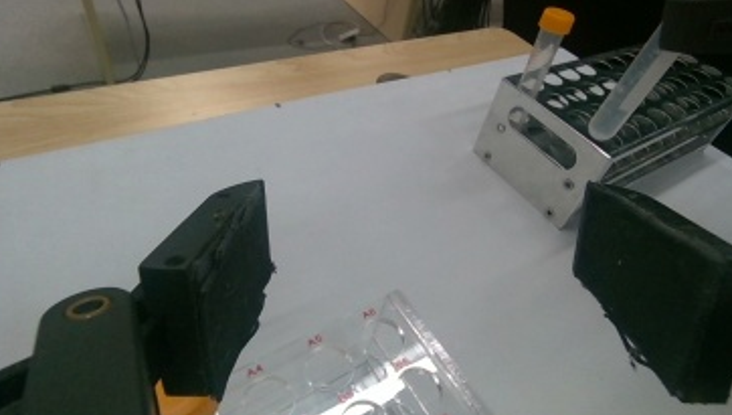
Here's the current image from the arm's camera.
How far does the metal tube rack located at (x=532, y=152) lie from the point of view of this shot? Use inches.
Roughly 12.9 in.
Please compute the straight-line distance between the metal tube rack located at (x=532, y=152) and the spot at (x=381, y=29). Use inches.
About 73.8 in, straight-line.
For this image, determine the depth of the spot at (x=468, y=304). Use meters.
I'd estimate 0.272 m.
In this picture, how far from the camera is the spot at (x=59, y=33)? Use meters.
Close to 1.640 m.
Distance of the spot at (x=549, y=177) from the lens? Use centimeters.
Somewhere near 32.2 cm.
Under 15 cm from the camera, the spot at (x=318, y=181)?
no
